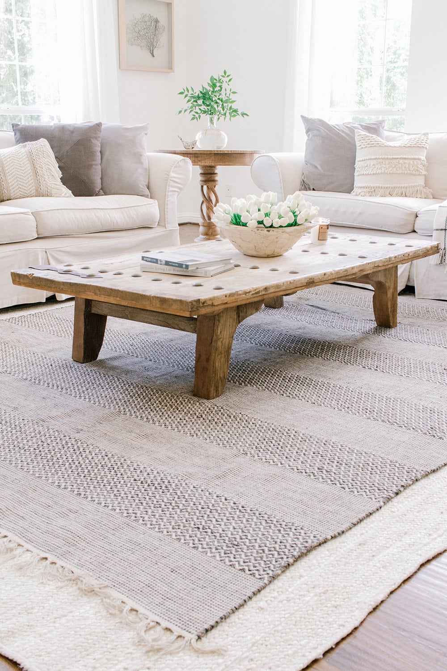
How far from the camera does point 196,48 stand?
5.93 metres

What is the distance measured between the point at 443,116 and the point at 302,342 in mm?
2648

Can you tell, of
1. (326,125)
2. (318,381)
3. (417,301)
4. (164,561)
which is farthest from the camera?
(326,125)

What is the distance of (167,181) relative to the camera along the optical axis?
3875 millimetres

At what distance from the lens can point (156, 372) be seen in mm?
2340

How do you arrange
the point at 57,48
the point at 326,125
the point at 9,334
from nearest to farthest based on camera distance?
1. the point at 9,334
2. the point at 326,125
3. the point at 57,48

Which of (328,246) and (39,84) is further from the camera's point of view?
(39,84)

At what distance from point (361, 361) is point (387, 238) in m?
0.76

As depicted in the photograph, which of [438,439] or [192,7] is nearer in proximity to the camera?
[438,439]

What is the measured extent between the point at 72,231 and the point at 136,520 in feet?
7.38

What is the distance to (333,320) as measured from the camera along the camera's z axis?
304cm

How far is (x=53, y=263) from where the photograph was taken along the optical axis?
329 cm

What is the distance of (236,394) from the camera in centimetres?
213

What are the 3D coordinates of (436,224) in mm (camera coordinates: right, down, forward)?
(1019, -530, 3285)

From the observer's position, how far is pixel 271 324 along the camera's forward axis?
2.96m

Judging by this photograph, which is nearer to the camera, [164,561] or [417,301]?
[164,561]

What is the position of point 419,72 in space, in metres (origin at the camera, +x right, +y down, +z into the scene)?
(1.32, -1.77, 4.62)

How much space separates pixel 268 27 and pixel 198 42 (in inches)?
30.8

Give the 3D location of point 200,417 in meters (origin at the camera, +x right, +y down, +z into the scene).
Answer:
(-0.07, 0.23, 1.95)

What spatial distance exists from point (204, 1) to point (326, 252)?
4.02 meters

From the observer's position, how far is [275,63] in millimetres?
5395

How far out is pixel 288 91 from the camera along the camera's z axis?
5.14 m

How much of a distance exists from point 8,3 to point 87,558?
4567 millimetres
